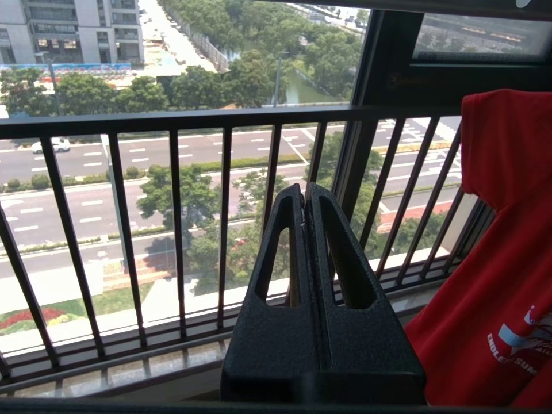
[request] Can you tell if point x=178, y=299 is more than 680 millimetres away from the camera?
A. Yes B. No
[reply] A
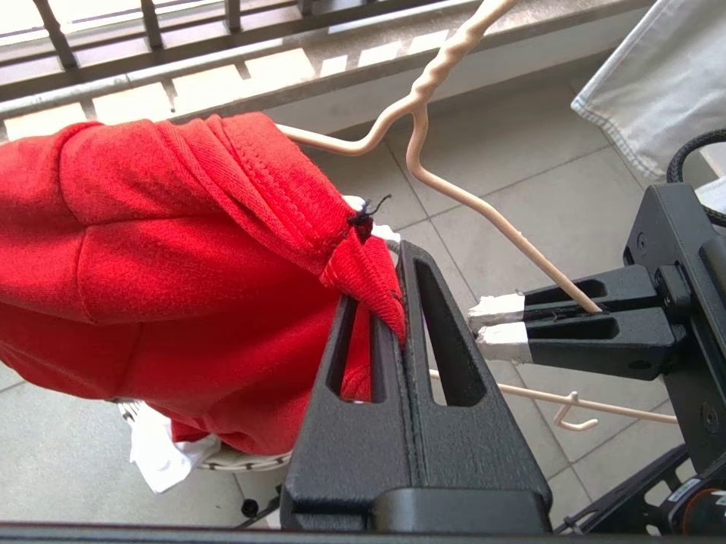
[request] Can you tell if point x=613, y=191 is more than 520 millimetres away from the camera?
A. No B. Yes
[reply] B
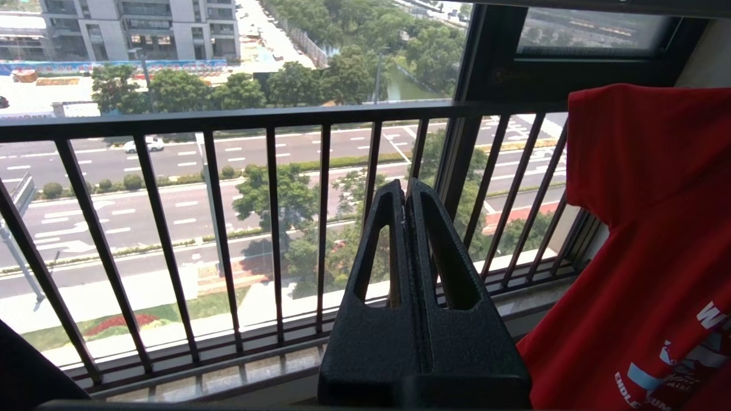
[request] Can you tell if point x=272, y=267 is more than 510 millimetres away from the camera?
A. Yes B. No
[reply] A
